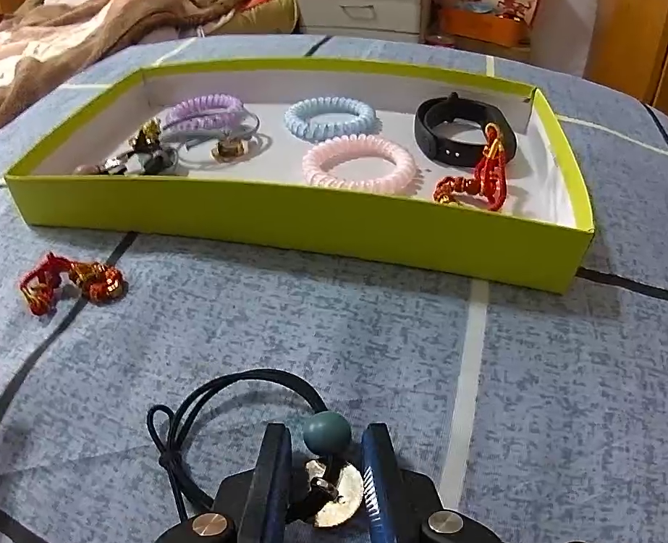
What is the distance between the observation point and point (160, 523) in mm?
105

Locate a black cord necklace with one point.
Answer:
(210, 413)

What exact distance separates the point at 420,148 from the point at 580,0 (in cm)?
168.5

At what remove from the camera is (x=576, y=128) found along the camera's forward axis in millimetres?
272

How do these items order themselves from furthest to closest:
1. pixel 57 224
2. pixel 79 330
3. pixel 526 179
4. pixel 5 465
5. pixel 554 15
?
pixel 554 15 → pixel 526 179 → pixel 57 224 → pixel 79 330 → pixel 5 465

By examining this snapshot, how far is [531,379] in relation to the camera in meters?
0.137

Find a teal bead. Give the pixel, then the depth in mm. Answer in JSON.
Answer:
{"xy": [327, 431], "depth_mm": 113}

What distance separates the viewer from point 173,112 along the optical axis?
0.891ft

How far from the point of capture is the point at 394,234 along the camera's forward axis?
0.535 ft

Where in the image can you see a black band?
(459, 127)

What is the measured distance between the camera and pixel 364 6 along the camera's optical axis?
1.190 metres

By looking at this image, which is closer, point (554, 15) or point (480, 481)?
point (480, 481)

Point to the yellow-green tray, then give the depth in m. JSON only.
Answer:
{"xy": [297, 229], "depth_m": 0.172}

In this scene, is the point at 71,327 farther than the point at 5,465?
Yes

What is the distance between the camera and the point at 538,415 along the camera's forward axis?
0.128 m

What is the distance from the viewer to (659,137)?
0.915 feet

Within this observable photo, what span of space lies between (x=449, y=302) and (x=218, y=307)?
8.6 centimetres

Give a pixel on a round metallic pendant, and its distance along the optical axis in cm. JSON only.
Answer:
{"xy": [344, 500], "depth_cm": 10.6}

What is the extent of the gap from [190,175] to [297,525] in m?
0.181

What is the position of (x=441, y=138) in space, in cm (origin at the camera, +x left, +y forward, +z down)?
(-5.4, 21.7, -6.9)

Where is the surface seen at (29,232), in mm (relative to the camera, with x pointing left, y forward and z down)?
(166, 203, -27)

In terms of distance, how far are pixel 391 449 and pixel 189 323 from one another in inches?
3.57
